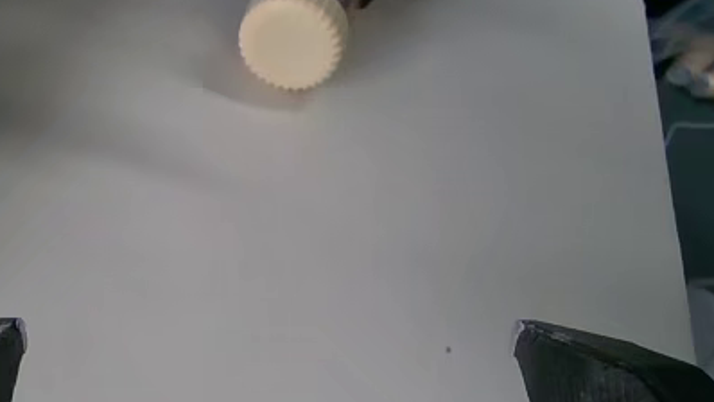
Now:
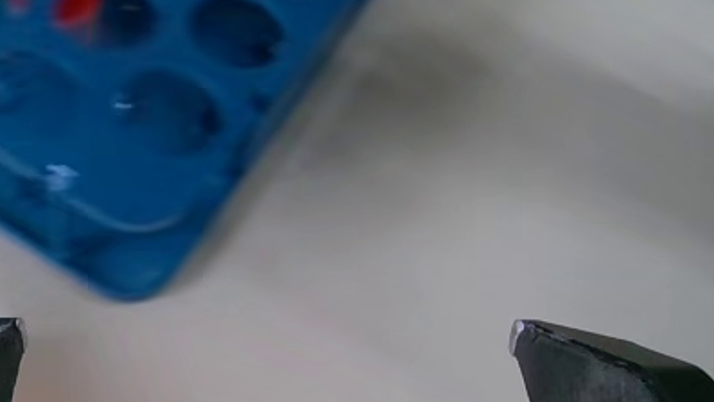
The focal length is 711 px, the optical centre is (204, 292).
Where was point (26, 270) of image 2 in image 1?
out of view
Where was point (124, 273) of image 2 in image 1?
out of view
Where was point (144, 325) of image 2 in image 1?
out of view
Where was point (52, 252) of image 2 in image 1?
out of view
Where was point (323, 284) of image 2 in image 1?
out of view
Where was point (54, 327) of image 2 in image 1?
out of view
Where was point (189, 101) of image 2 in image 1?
out of view
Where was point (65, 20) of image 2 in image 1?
out of view
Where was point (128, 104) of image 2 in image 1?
out of view
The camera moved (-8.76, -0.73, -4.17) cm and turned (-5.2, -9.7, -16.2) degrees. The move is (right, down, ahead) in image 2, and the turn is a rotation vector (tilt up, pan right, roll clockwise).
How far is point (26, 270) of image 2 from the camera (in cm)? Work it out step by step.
Same point in image 1: out of view, so can't triangulate
Depth ≈ 20.2 cm
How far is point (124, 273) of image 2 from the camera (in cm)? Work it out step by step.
Same point in image 1: out of view, so can't triangulate
Depth ≈ 20.2 cm
